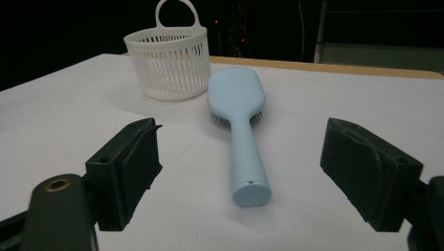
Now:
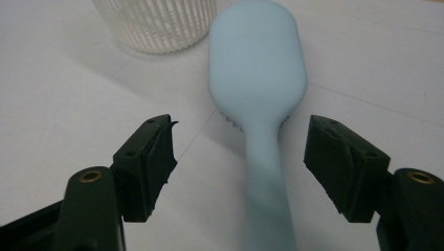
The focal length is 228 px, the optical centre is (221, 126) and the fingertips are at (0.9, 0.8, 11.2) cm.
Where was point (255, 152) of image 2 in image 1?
[237, 127]
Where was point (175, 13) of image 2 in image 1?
[184, 82]
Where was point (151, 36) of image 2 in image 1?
[167, 92]
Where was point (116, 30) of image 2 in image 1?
[145, 90]
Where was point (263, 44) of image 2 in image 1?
[239, 83]
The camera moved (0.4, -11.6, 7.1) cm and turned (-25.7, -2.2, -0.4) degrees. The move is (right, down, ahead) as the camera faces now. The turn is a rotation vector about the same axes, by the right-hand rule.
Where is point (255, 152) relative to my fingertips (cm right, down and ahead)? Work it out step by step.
Same point in image 1: (237, 127)
Lens distortion: small
Without the rotation = (237, 127) rotated by (25.7, 2.2, 0.4) degrees = (249, 17)
Parallax in y = 17 - 152 = -135 px
Pixels from centre = 17 - 126 = -109 px
Depth = (focal length × move down - pixels from centre × move ahead) / parallax = (228 × (-11.6) - (-109) × 7.1) / (-135) = (-2644.8 - (-773.9)) / (-135) = -1870.9 / (-135) = 13.9 cm
Right of the camera = (x - centre x) × depth / focal length = (255 - 221) × 13.9 / 228 = 2.1 cm
Down from the camera = (y - centre y) × depth / focal length = (152 - 126) × 13.9 / 228 = 1.6 cm
Offset = (right, down, depth) - fingertips = (2.1, 1.6, 13.9) - (0.9, 0.8, 11.2) = (1.2, 0.8, 2.7) cm
Would the fingertips close on that exact spot? no
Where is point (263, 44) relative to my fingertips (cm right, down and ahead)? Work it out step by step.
Same point in image 1: (239, 83)
Lens distortion: small
Without the rotation = (239, 83) rotated by (25.7, 2.2, 0.4) degrees = (254, -42)
Parallax in y = -42 - 44 = -86 px
Pixels from centre = -42 - 126 = -168 px
Depth = (focal length × move down - pixels from centre × move ahead) / parallax = (228 × (-11.6) - (-168) × 7.1) / (-86) = (-2644.8 - (-1192.8)) / (-86) = -1452 / (-86) = 16.9 cm
Right of the camera = (x - centre x) × depth / focal length = (263 - 221) × 16.9 / 228 = 3.1 cm
Down from the camera = (y - centre y) × depth / focal length = (44 - 126) × 16.9 / 228 = -6.1 cm
Offset = (right, down, depth) - fingertips = (3.1, -6.1, 16.9) - (0.9, 0.8, 11.2) = (2.2, -6.9, 5.7) cm
Would the fingertips close on that exact spot? no
